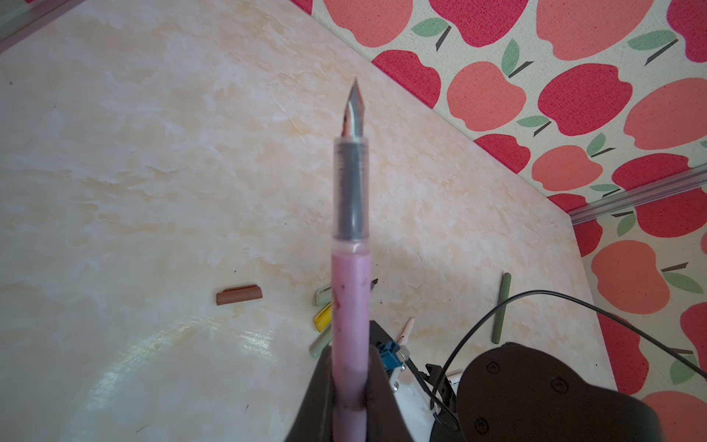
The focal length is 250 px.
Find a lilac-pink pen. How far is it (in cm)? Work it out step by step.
Location: (350, 249)
Endpoints: (331, 261), (370, 261)
Size in the image = 370 - 331 = 39 px
Actual size ≈ 1.1 cm
Distance = focal length × actual size / size in the image = 250 × 1.1 / 39 = 7.1 cm
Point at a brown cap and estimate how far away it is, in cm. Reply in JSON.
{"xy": [241, 293], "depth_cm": 24.9}
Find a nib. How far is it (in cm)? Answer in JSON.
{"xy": [352, 129], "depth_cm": 6.7}
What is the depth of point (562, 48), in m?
0.48
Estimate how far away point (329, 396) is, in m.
0.07
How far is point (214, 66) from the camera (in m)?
0.34
